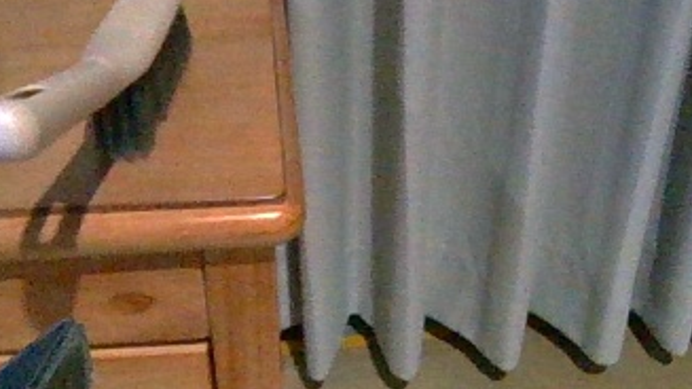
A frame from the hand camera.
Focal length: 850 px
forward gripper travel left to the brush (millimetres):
324
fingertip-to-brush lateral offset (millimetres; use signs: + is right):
-133
